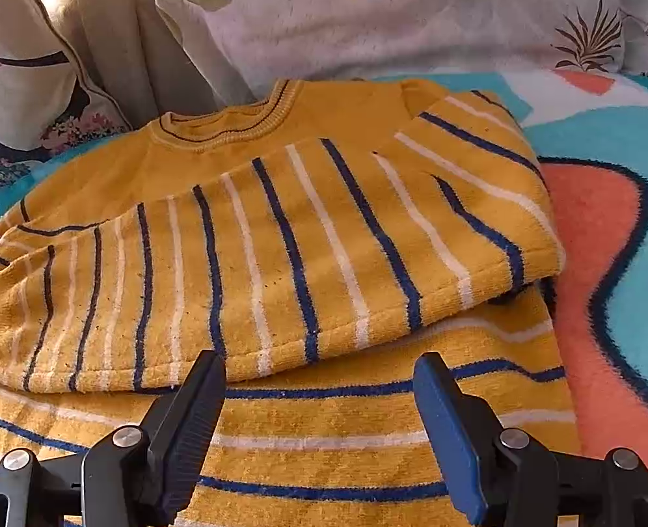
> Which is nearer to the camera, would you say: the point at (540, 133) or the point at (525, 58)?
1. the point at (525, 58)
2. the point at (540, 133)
2
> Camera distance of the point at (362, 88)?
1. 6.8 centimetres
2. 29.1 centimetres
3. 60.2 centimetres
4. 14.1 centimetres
2
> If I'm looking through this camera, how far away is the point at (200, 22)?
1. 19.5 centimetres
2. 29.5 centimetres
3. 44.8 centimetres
2
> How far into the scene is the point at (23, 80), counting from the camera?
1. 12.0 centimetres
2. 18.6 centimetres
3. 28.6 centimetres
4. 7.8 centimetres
3
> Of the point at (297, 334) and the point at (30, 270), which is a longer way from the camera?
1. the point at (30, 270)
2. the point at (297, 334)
1
